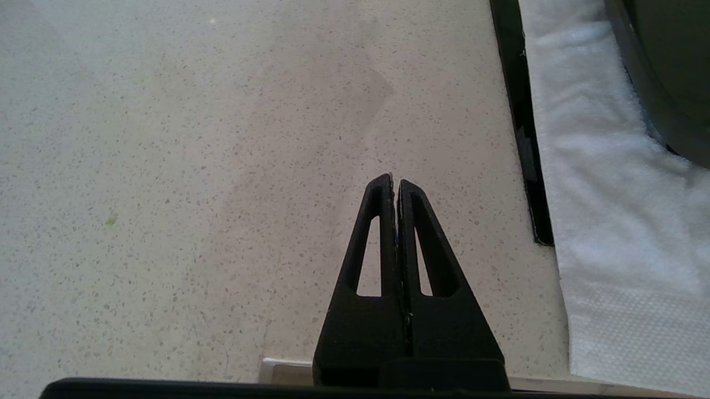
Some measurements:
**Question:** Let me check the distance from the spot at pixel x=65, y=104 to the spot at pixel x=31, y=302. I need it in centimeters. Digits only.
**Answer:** 21

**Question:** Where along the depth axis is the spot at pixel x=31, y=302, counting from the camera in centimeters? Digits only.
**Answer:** 30

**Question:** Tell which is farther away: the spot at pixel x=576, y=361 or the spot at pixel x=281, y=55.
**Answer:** spot at pixel x=281, y=55

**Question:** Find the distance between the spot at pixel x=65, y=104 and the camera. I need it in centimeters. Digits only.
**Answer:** 38

